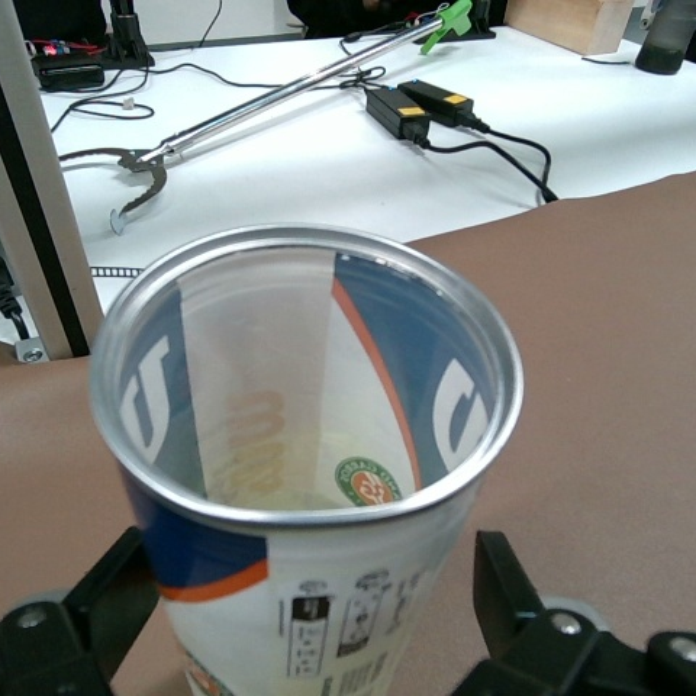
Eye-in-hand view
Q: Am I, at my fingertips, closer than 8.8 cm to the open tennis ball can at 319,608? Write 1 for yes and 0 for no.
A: 1
